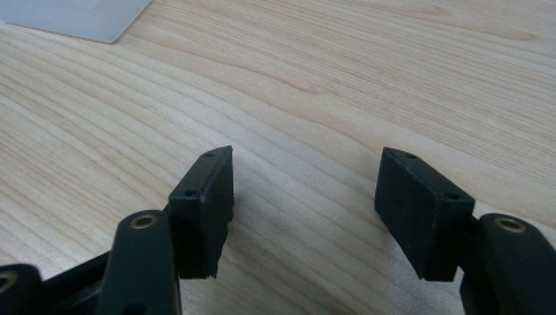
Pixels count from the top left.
Q1. Quick one: how much further out is point x=501, y=76 than point x=58, y=173?
a) 7 millimeters
b) 51 millimeters
c) 14 millimeters
d) 26 millimeters
A1. d) 26 millimeters

Q2. Please tell me the depth of point x=247, y=33 as seen from the camera.
a) 157 millimeters
b) 38 millimeters
c) 19 millimeters
d) 77 millimeters
A2. a) 157 millimeters

Q3. Hey, which is nearer the camera, point x=186, y=29 or point x=525, y=155?
a) point x=186, y=29
b) point x=525, y=155
A3. b) point x=525, y=155

Q4. depth of point x=30, y=16 relative to point x=459, y=198, how much more
a) 99 millimeters
b) 48 millimeters
A4. a) 99 millimeters

Q5. I need the actual distance from point x=30, y=16 to point x=459, y=198, not the on-screen one.
a) 229 millimeters
b) 371 millimeters
A5. a) 229 millimeters

Q6. what is distance between point x=247, y=33 and point x=525, y=155
a) 15 millimeters
b) 31 millimeters
c) 143 millimeters
d) 67 millimeters
A6. c) 143 millimeters

